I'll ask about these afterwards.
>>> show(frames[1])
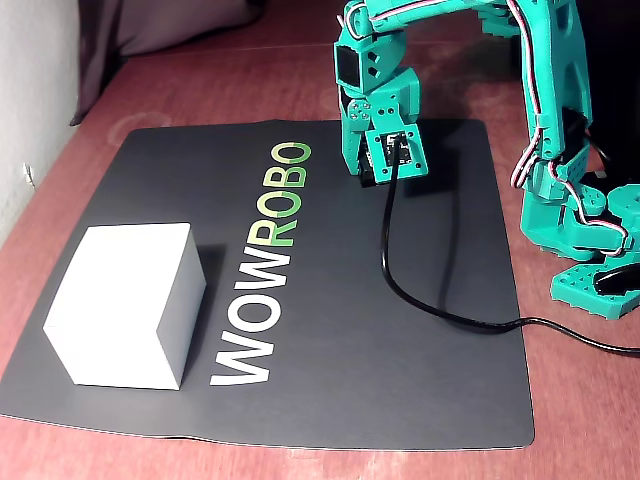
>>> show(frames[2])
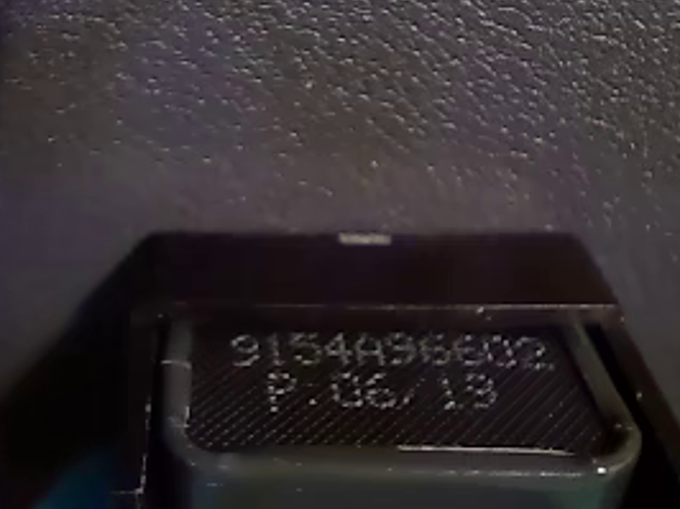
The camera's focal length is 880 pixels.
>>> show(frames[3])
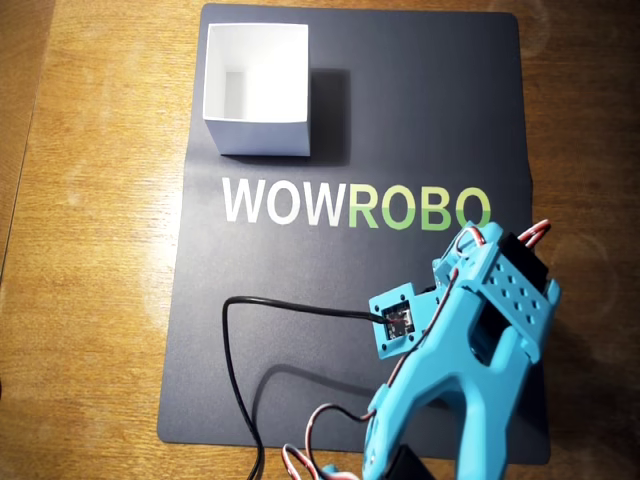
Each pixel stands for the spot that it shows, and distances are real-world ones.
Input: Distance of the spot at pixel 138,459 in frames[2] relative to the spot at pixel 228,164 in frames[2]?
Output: Between the spot at pixel 228,164 in frames[2] and the spot at pixel 138,459 in frames[2], the distance is 1.5 inches.
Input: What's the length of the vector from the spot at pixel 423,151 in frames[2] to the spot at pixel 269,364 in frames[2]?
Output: distance from the spot at pixel 423,151 in frames[2] to the spot at pixel 269,364 in frames[2] is roughly 1.3 inches
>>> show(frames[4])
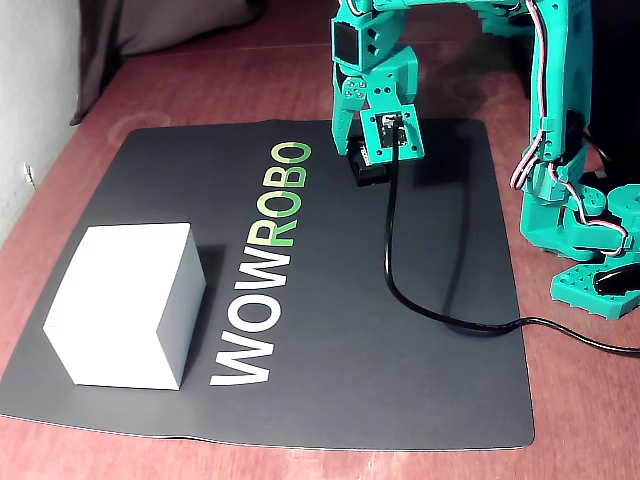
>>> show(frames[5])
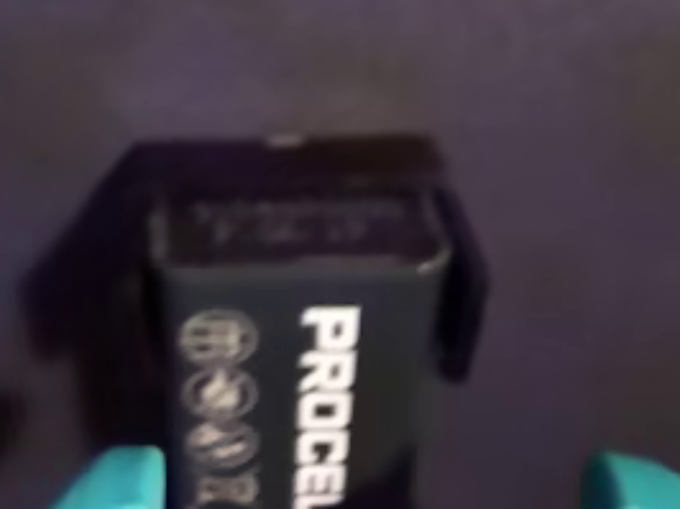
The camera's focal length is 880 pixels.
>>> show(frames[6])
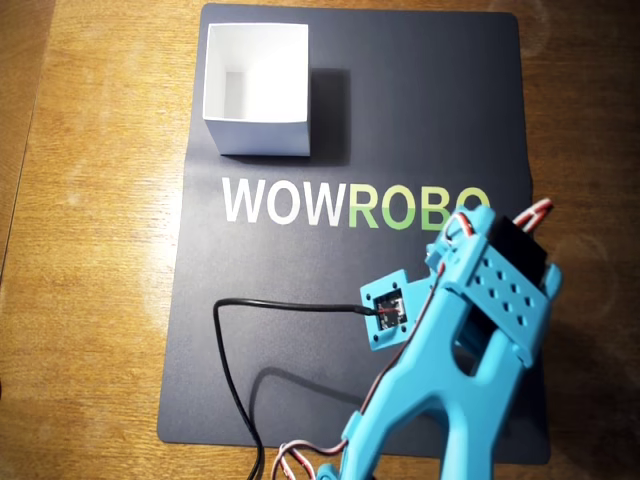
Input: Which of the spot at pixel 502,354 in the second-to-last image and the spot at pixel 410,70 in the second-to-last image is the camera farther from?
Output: Depth comparison of the spot at pixel 502,354 in the second-to-last image and the spot at pixel 410,70 in the second-to-last image: the farther is the spot at pixel 502,354 in the second-to-last image.
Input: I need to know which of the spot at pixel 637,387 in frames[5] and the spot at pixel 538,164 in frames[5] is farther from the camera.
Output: Looking at the spot at pixel 637,387 in frames[5] and the spot at pixel 538,164 in frames[5], the one further back is the spot at pixel 637,387 in frames[5].
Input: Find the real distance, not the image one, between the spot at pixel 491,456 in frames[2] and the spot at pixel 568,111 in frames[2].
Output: The straight-line distance between the spot at pixel 491,456 in frames[2] and the spot at pixel 568,111 in frames[2] is 1.7 inches.
